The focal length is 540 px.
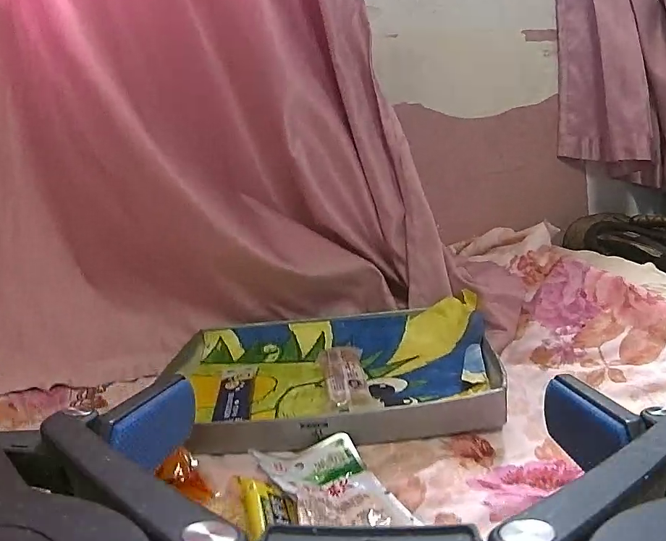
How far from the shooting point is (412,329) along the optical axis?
657 mm

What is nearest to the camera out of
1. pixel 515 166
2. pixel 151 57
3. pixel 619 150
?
pixel 151 57

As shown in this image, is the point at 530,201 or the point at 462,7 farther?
the point at 530,201

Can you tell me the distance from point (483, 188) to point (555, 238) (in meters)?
0.165

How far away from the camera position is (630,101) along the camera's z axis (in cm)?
75.4

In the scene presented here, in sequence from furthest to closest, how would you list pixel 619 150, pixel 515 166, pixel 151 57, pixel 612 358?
pixel 515 166, pixel 619 150, pixel 151 57, pixel 612 358

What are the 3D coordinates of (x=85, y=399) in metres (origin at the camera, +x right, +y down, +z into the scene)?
(-0.295, 0.155, 0.585)

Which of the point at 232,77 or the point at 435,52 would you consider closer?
the point at 232,77

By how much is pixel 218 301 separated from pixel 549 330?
16.24 inches

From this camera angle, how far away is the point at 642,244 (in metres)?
0.660

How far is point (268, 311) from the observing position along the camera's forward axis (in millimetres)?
710

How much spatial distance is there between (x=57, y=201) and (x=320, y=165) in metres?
0.382

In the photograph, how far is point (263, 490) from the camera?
1.165ft

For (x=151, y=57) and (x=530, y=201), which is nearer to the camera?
(x=151, y=57)

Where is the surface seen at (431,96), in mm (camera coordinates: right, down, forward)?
(156, -278, 824)

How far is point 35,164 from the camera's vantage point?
69.9 centimetres

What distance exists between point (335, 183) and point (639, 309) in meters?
0.408

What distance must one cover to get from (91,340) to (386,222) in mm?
439

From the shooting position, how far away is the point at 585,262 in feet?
1.978

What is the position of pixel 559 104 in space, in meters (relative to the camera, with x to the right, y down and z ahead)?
(0.393, -0.289, 0.852)

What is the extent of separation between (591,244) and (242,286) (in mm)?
524

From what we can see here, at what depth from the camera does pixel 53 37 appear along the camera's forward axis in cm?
55.2

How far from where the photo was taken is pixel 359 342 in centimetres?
66.0
